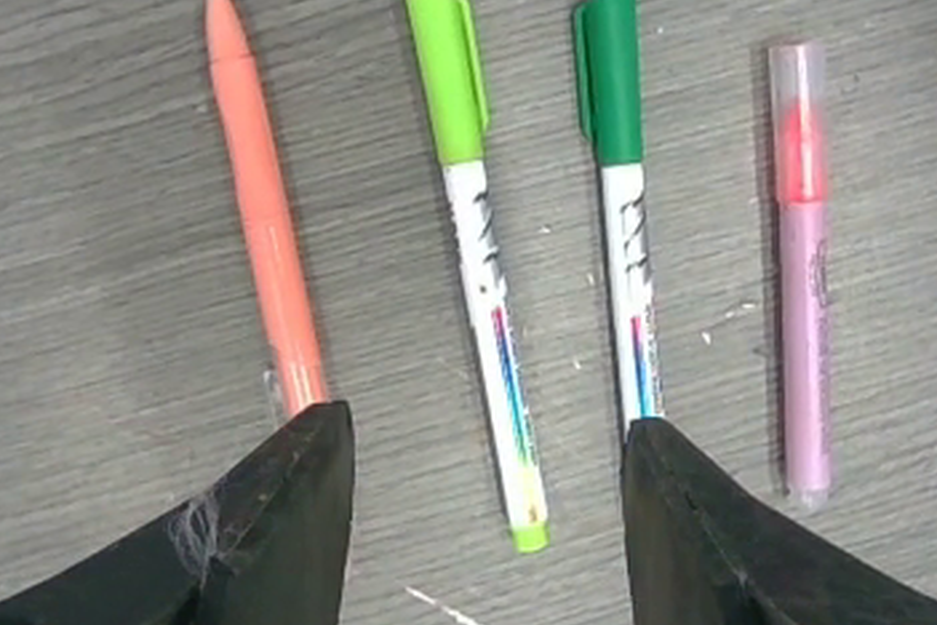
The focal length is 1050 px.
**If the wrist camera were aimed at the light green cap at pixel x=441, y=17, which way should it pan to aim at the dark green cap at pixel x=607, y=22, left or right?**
right

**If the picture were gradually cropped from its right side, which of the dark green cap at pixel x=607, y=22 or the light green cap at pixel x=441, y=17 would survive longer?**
the light green cap

